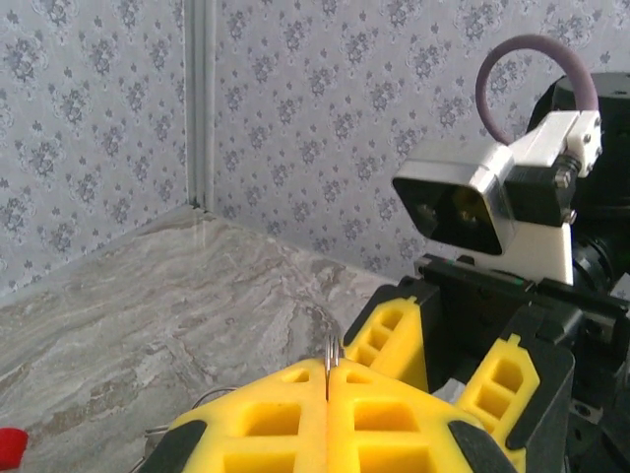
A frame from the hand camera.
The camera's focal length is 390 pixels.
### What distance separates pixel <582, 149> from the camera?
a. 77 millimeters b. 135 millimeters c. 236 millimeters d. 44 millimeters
b

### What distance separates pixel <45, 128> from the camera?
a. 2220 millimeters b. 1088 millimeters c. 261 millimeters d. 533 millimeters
d

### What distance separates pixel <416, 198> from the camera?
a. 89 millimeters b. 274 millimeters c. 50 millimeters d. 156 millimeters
d

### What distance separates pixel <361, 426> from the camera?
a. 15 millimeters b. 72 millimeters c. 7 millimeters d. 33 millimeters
b

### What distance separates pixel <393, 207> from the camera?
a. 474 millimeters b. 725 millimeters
b

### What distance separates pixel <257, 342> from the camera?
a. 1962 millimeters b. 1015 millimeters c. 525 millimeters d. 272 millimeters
c

